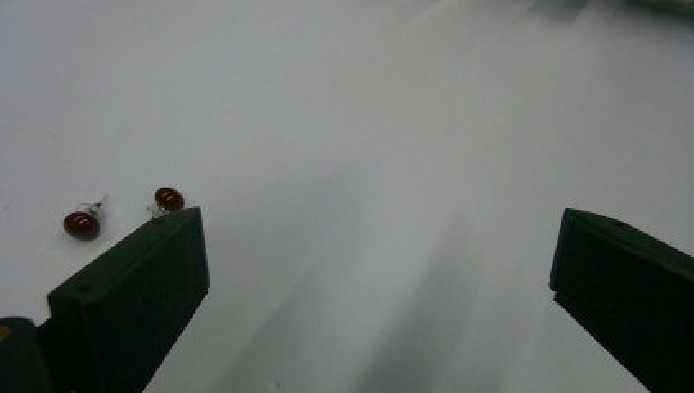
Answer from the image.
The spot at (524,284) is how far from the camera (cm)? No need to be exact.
14 centimeters.
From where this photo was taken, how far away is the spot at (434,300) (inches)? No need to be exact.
5 inches.
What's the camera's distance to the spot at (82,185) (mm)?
147 millimeters.
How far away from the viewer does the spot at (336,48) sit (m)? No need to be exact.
0.23 meters.
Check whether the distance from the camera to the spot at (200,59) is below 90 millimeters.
Nope.
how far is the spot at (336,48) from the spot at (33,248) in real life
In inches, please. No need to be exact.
7 inches.
